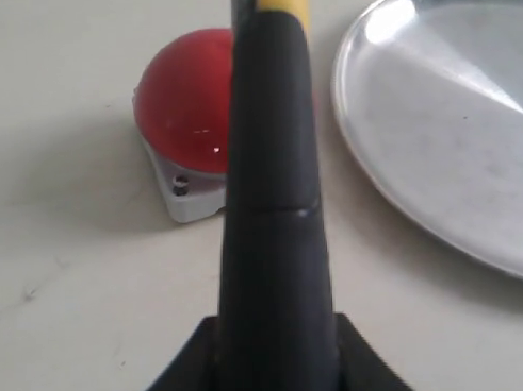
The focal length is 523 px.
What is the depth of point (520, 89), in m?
0.357
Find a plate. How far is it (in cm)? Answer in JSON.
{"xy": [482, 139], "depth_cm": 33.2}
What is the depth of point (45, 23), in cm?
37.8
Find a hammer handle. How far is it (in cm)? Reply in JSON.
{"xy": [272, 224], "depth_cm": 9.0}
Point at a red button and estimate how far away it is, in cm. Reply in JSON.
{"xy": [185, 111], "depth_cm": 25.6}
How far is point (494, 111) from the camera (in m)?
0.345
